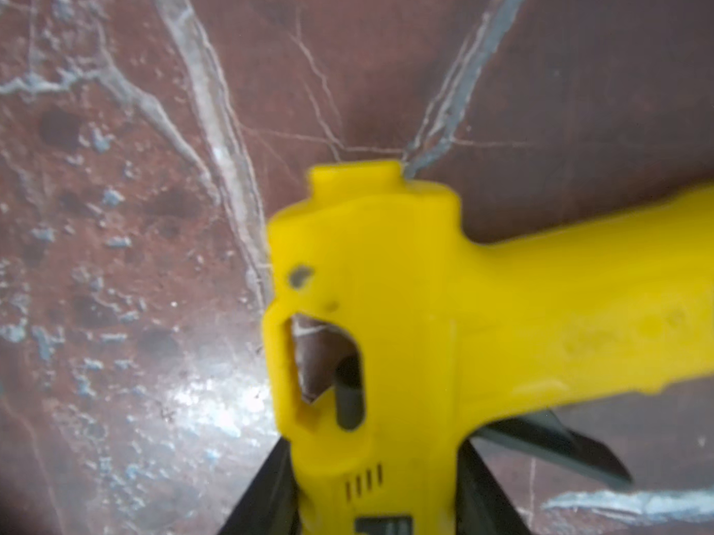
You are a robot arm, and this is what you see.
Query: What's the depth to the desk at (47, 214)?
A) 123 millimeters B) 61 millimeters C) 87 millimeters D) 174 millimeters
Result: C
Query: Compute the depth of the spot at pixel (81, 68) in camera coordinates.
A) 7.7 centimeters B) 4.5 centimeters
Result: A
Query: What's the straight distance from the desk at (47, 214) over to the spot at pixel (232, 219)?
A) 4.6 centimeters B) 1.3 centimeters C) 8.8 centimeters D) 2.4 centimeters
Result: A
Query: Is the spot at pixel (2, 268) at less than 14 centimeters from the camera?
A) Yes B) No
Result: A
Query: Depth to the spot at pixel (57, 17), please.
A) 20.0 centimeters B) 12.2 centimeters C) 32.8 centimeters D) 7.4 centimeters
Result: D
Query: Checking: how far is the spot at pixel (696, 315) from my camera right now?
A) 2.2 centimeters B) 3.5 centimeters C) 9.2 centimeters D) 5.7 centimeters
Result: D
